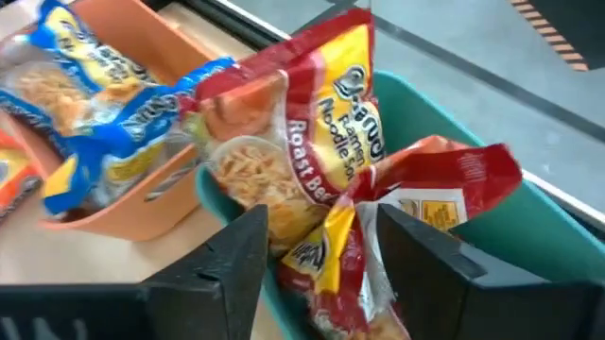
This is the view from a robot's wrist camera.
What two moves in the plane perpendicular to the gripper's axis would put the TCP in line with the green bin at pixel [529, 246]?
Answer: It needs 10.0 cm to the right and 3.1 cm down.
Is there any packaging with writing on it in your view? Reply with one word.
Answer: Yes
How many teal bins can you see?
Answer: I can see one teal bin.
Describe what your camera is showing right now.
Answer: My dark gripper fingers are over a teal bin holding red and yellow noodle soup packaging, with an orange bin of blue and yellow packets beside it.
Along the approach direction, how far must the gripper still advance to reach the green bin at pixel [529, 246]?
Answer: Still 2.8 cm.
